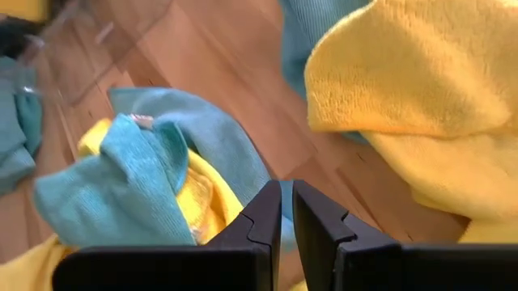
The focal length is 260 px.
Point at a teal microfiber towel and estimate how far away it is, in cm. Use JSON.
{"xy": [107, 205], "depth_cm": 19.8}
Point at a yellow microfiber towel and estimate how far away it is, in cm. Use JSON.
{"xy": [413, 65], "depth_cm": 16.0}
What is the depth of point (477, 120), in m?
0.165
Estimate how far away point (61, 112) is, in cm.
38.7
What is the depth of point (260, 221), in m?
0.070
